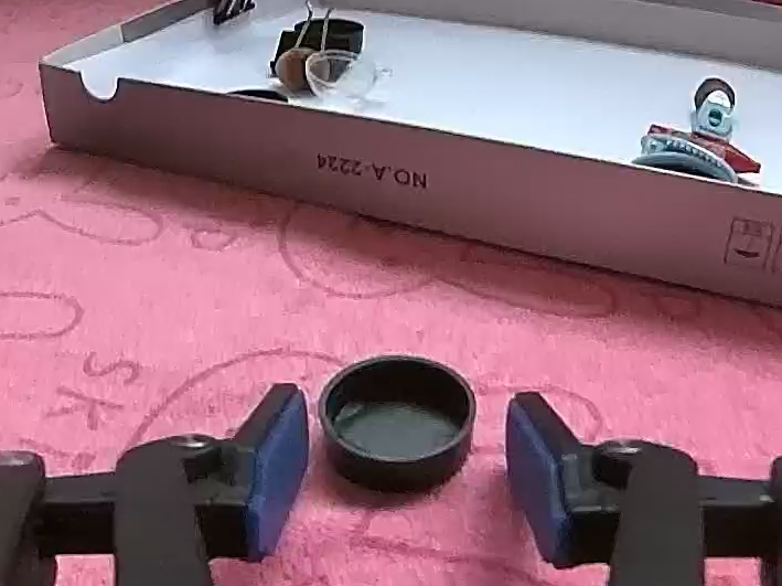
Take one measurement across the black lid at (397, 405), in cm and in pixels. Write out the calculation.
True size: about 2.7 cm
Edge pixels: (397, 357), (397, 491)
Apparent size = 491 - 357 = 134 px
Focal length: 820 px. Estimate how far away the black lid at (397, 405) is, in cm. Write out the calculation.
Depth = focal length * true size / apparent size = 820 * 2.7 / 134 = 16.5 cm
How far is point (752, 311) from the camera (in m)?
0.219
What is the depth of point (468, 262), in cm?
24.2
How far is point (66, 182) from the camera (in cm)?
28.5
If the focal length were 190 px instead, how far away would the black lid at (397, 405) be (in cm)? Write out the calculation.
Depth = focal length * true size / apparent size = 190 * 2.7 / 134 = 3.8 cm
